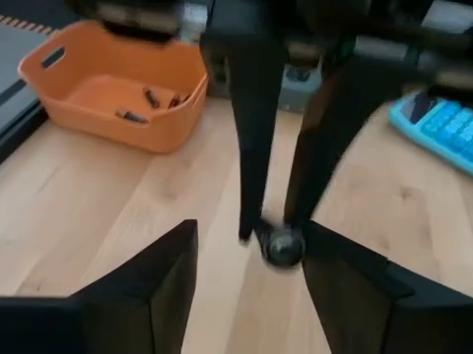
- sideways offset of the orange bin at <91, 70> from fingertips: left by 20.2 cm
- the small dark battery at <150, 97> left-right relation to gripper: left
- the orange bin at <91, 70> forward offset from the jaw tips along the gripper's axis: 38.3 cm
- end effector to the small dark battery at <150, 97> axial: 36.6 cm
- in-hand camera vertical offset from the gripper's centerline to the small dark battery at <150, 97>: up by 1.1 cm
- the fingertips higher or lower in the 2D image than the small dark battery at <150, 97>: lower
